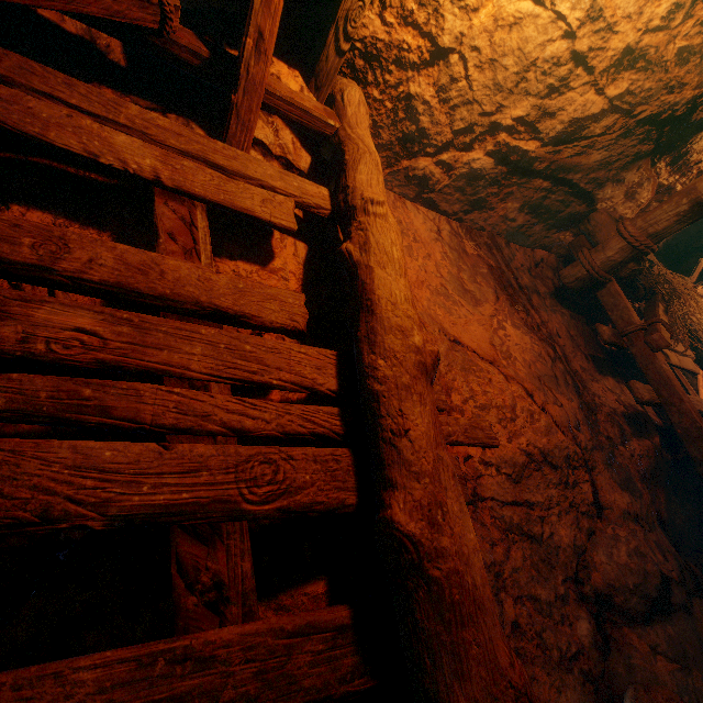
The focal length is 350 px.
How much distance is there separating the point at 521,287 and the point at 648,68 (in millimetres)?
2162

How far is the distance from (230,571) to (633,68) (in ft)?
14.6

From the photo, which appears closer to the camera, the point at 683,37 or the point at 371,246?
the point at 371,246

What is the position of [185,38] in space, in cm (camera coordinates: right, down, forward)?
(-98, -183, 206)

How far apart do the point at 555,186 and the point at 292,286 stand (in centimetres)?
363

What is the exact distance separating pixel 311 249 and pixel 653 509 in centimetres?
414

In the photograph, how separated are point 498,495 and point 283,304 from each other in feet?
6.95

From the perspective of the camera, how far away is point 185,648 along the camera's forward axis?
943mm

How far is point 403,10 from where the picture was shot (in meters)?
2.49

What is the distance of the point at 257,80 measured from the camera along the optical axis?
2125 millimetres

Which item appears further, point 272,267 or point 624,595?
point 624,595

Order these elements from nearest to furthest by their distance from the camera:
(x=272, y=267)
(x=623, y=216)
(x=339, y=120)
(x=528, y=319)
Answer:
1. (x=272, y=267)
2. (x=339, y=120)
3. (x=528, y=319)
4. (x=623, y=216)

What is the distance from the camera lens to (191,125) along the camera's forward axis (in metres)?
2.20

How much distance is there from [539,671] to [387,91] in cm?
425

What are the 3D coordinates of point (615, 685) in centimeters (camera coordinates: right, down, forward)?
(172, 218, 229)

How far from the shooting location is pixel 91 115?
1.69 meters

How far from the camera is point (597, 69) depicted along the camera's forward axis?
291cm

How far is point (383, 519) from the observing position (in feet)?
4.01

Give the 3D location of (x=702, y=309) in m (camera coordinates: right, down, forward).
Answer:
(4.66, -0.56, 4.67)

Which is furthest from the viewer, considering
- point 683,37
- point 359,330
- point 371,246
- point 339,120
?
point 683,37

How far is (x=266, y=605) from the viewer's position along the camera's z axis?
1.31 meters

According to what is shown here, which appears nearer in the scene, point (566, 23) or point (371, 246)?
point (371, 246)

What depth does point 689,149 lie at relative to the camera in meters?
3.84
